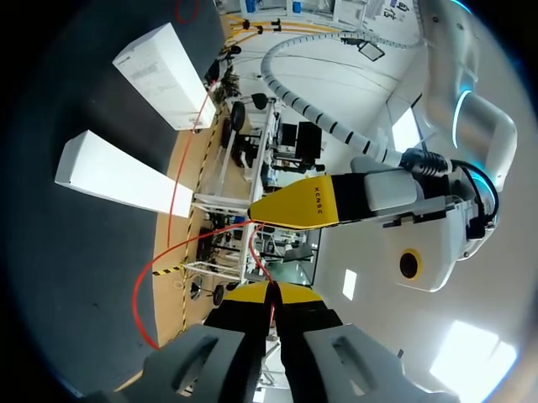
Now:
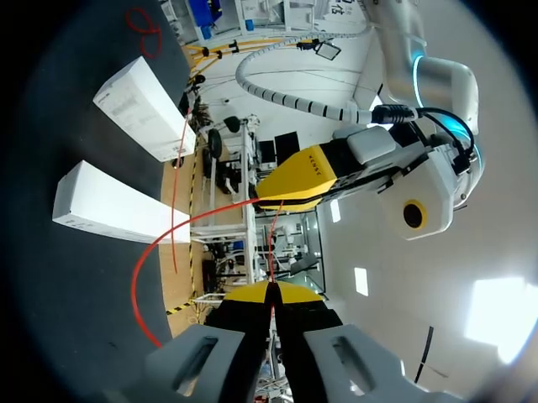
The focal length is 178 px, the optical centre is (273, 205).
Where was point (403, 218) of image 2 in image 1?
[398, 263]
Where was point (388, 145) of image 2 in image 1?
[408, 196]
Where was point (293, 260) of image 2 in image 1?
[289, 247]
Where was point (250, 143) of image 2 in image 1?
[273, 122]
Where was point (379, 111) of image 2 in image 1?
[411, 157]
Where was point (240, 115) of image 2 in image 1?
[269, 93]
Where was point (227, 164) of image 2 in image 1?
[246, 139]
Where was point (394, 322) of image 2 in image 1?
[369, 334]
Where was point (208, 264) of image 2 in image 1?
[205, 232]
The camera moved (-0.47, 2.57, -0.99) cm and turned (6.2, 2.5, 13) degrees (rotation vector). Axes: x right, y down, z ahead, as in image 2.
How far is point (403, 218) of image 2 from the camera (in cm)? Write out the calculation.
Same point in image 1: (398, 263)
Lens distortion: too large to triangulate
Depth ≈ 13.3 cm
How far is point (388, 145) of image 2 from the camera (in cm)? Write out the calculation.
Same point in image 1: (408, 196)
Lens distortion: too large to triangulate
Depth ≈ 9.1 cm
